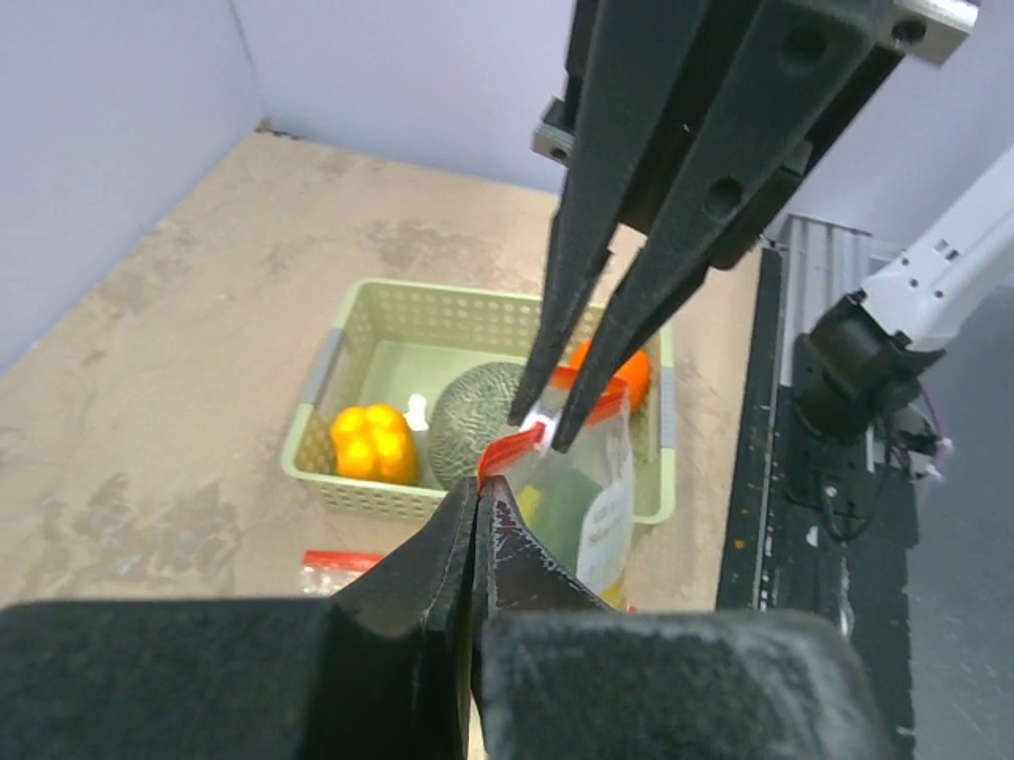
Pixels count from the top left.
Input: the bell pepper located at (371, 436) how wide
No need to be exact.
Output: Around 62 mm
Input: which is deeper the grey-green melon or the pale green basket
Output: The pale green basket
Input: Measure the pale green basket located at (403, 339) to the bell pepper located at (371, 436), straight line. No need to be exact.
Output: Around 182 mm
